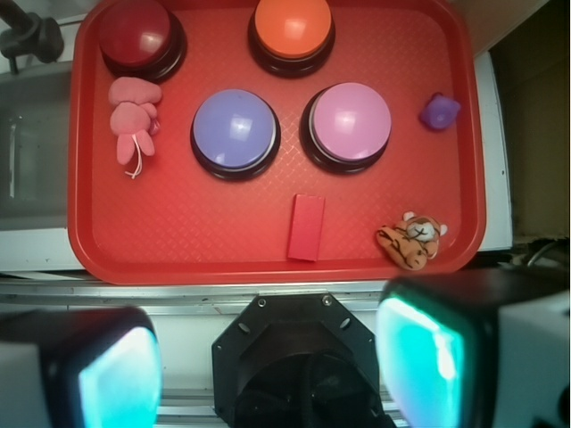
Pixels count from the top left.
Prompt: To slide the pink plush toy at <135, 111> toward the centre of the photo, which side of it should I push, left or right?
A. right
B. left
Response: B

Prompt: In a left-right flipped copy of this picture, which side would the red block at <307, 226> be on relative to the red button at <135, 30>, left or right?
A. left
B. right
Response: A

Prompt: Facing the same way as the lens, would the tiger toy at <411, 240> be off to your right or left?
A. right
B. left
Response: A

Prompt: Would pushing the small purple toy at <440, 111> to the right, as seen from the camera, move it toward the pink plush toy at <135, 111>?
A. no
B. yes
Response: A

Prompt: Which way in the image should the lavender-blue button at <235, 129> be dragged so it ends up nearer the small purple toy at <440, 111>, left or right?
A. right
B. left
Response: A

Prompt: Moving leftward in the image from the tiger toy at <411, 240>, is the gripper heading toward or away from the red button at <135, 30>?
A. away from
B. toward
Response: B

